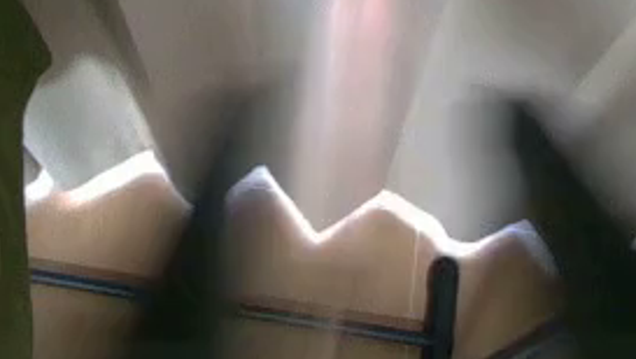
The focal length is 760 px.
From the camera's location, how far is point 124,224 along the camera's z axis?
106.5 cm

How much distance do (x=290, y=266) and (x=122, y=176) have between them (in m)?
0.277

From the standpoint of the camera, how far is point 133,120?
929 millimetres

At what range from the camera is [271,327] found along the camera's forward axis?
1010 millimetres

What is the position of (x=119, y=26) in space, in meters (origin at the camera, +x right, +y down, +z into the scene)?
(-0.189, -0.146, 0.719)

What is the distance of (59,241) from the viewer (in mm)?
1044

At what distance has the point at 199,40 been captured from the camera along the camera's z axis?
2.401 feet

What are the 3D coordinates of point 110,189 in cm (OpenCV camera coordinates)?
(-29.3, 1.4, 107.6)

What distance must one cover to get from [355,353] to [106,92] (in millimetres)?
458

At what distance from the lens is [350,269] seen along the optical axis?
103.7 cm

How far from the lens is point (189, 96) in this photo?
847 mm

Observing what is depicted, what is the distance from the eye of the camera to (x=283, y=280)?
102.4cm

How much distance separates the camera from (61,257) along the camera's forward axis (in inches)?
40.83

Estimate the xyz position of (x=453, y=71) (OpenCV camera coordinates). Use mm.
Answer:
(131, -106, 734)
